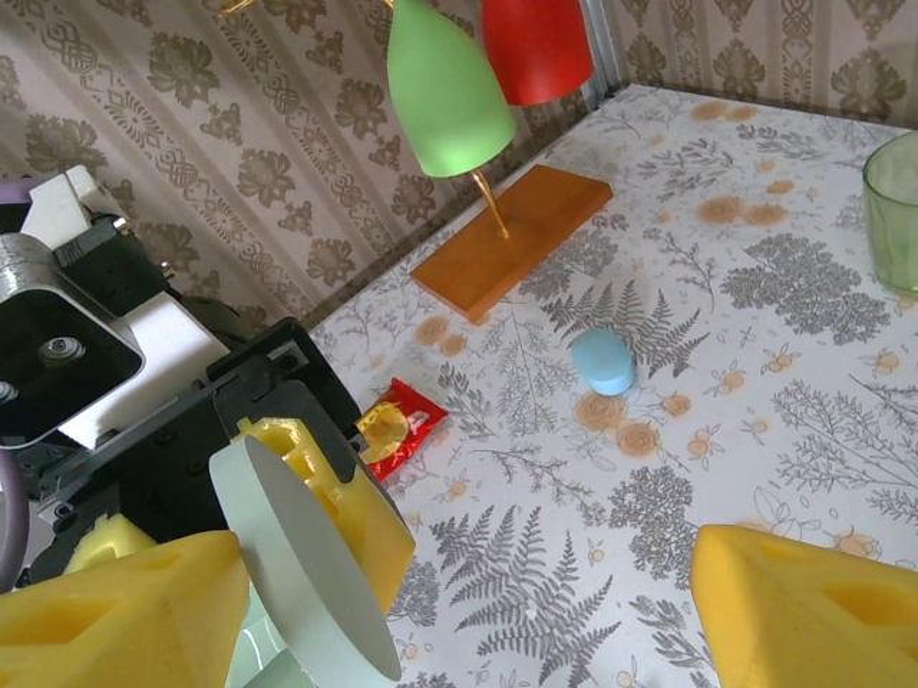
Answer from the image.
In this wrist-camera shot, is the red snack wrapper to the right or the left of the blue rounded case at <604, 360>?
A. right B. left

B

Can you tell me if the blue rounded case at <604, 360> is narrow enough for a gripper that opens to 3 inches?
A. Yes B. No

A

